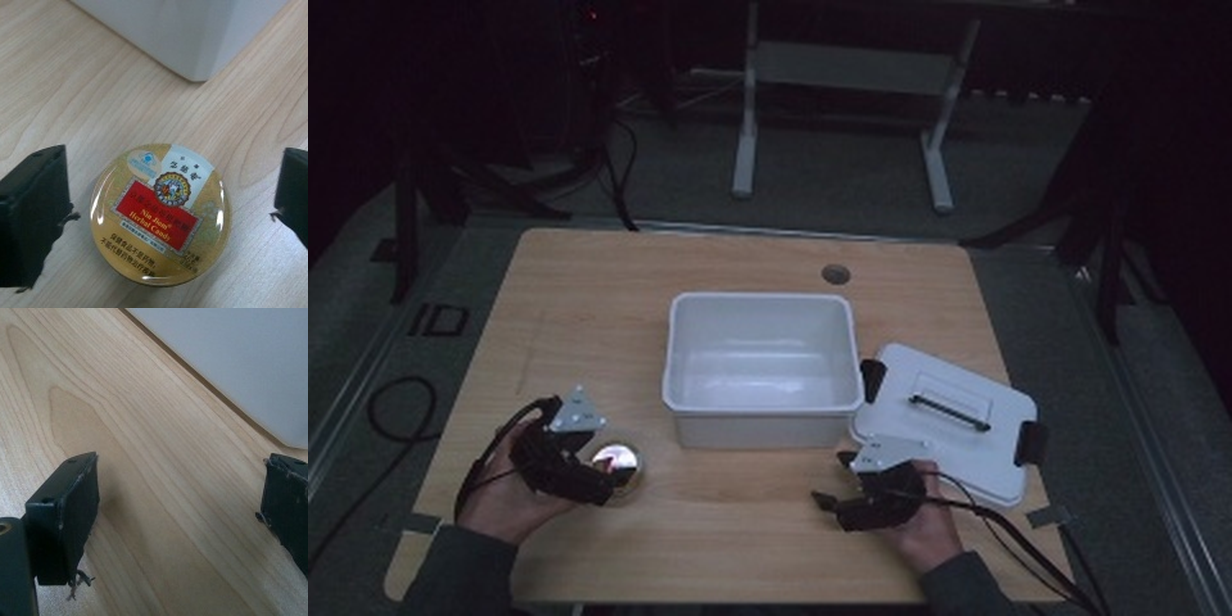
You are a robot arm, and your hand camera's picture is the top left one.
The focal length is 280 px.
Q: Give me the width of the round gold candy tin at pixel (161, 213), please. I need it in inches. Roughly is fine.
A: approximately 3in
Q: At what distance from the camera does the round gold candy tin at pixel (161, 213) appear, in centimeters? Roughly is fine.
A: approximately 14cm
